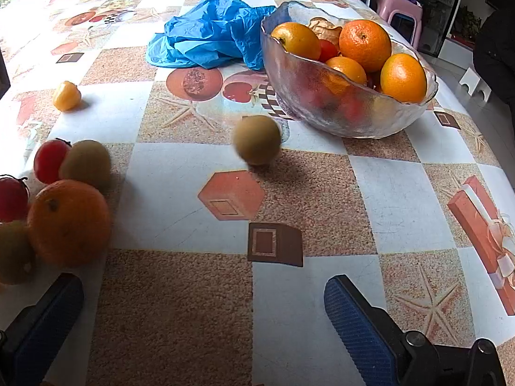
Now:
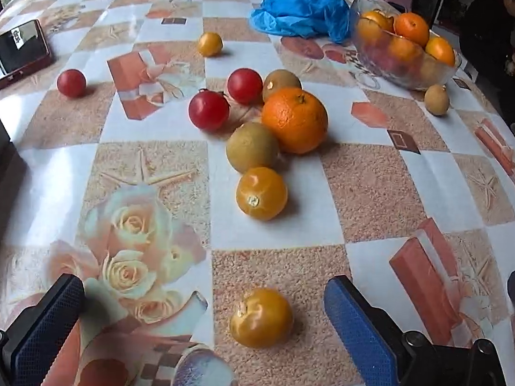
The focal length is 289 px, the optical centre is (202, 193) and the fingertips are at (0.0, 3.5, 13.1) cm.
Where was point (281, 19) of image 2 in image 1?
[176, 46]
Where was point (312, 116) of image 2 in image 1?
[61, 229]
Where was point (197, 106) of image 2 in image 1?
out of view
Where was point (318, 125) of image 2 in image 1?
[69, 241]
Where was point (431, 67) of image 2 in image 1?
[374, 104]
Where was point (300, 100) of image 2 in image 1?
[48, 208]
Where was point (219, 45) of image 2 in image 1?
[76, 96]
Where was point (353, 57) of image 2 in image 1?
[269, 89]
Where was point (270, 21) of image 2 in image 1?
[164, 50]
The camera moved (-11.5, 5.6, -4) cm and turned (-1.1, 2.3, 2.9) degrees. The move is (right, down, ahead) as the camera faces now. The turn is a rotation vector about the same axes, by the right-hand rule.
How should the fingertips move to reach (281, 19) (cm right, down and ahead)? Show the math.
In image 1: (176, 46)
Lens distortion: too large to triangulate
Depth by eye ≈ 24.5 cm
Right of the camera ≈ 7.9 cm
Down from the camera ≈ -17.6 cm
Offset = (right, down, depth) − fingertips = (7.9, -17.6, 24.5) − (0.0, 3.5, 13.1) = (7.9, -21.1, 11.4) cm
If I closed now, would that point be between the fingertips? no
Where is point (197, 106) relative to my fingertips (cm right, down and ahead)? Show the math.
In image 1: out of view, so can't triangulate
Depth by eye ≈ 15.4 cm
Right of the camera ≈ -0.3 cm
Down from the camera ≈ -4.8 cm
Offset = (right, down, depth) − fingertips = (-0.3, -4.8, 15.4) − (0.0, 3.5, 13.1) = (-0.3, -8.3, 2.3) cm
If I closed now, would that point be between the fingertips? no
